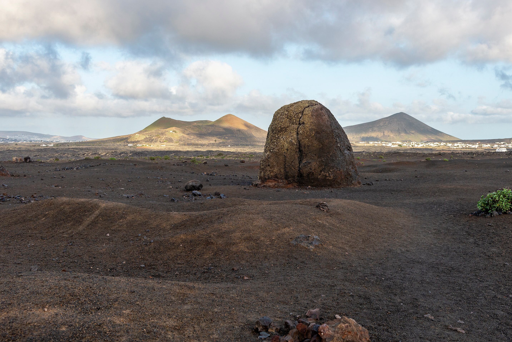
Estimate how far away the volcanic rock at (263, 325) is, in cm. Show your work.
Opposite edges: (255, 322), (271, 322)
True size ≈ 17.6 cm
Apparent size = 271 − 255 = 16 px
Focal length ≈ 360 px
Depth = focal length × true size / apparent size = 360 × 17.6 / 16 = 396.0 cm
